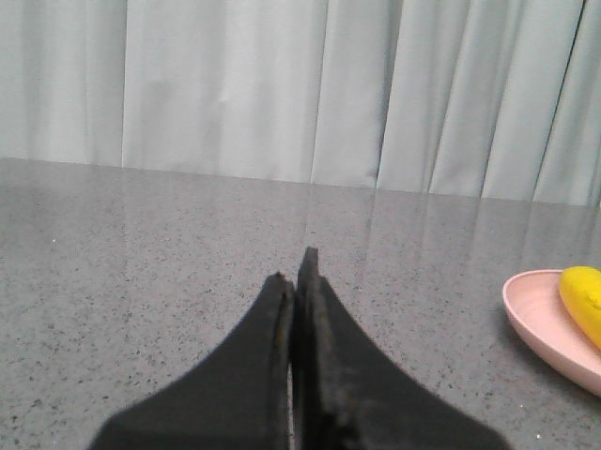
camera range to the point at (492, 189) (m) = 0.828
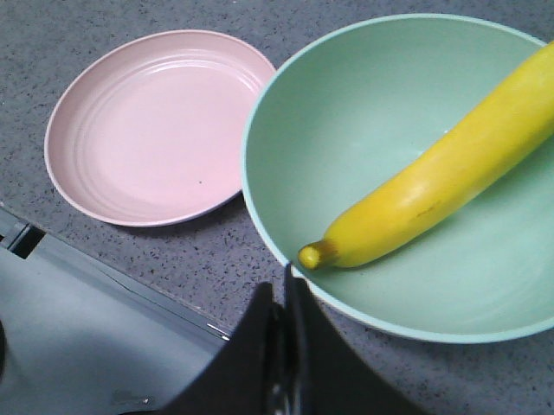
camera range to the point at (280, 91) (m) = 0.259
